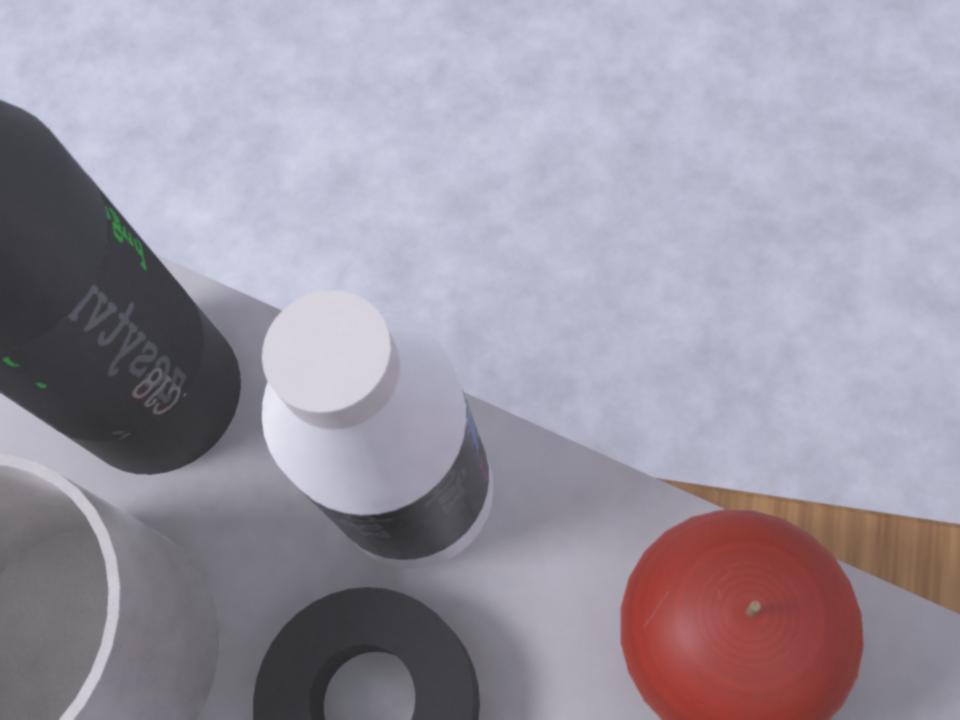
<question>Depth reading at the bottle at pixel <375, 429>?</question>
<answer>Depth: 27.7 cm.</answer>
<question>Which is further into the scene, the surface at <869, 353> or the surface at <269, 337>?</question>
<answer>The surface at <869, 353> is more distant.</answer>
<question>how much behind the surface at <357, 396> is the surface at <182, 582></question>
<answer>Depth difference is 9.2 cm.</answer>
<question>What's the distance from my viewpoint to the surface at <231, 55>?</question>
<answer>Its depth is about 150.6 cm.</answer>
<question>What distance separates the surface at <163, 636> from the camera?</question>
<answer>I'd estimate 32.6 cm.</answer>
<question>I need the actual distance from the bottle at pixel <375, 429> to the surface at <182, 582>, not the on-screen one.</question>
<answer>It comes to 11.2 cm.</answer>
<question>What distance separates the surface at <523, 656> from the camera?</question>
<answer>It's about 36.2 cm away.</answer>
